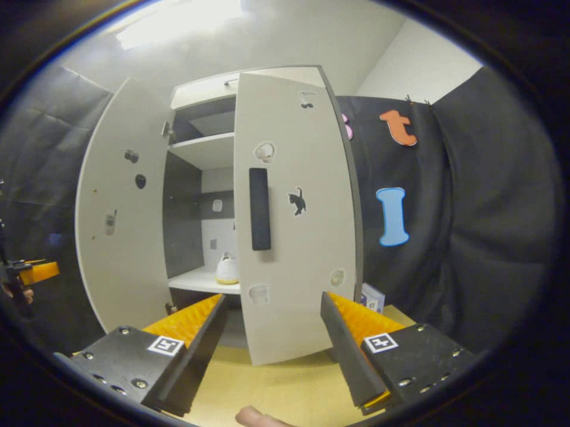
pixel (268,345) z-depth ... 31.8 cm
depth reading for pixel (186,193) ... 59.6 cm
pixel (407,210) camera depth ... 81.1 cm
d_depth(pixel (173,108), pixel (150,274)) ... 11.7 cm
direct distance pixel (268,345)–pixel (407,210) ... 88.1 cm
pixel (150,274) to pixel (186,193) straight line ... 34.7 cm
